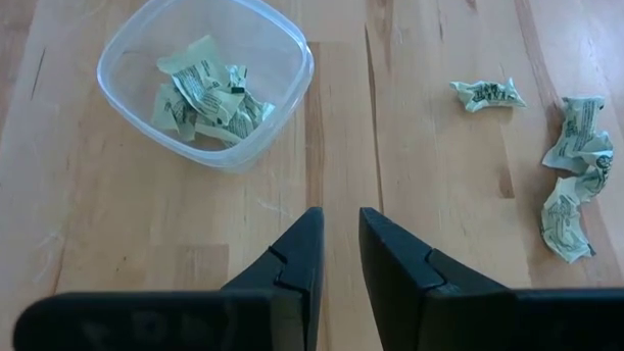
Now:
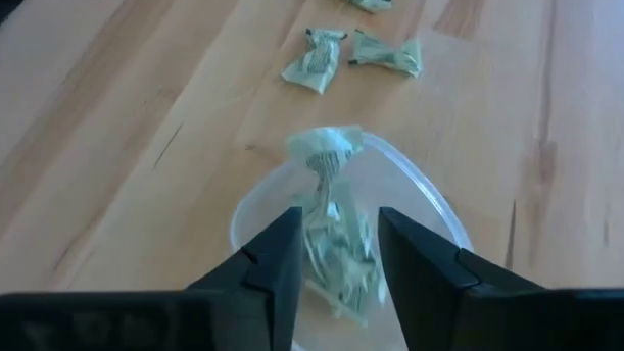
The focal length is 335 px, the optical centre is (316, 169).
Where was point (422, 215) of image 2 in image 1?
[289, 57]
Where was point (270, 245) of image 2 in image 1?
on the gripper
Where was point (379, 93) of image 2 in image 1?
out of view
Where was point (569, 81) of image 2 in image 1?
out of view
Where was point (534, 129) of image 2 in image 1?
out of view
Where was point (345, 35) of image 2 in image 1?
out of view
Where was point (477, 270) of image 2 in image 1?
on the gripper
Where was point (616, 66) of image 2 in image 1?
out of view
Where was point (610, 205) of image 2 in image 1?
[439, 8]
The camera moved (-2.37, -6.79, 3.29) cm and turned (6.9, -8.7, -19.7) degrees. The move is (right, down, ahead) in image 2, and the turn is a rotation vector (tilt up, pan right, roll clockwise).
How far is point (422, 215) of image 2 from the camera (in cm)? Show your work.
In image 1: (289, 57)
Lens distortion: small
Without the rotation = (289, 57) rotated by (-6.9, 8.7, 19.7) degrees = (371, 105)
Disparity in y = 105 − 215 = -110 px
Pixels from centre = 105 − 169 = -64 px
Depth = (focal length × move down − pixels from centre × move ahead) / disparity = (335 × (-6.79) − (-64) × 3.29) / (-110) = (-2274.65 − (-210.56)) / (-110) = -2064.09 / (-110) = 18.8 cm
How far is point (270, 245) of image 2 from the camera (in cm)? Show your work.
In image 1: it moves with the camera, so can't triangulate
Depth by eye ≈ 7.8 cm
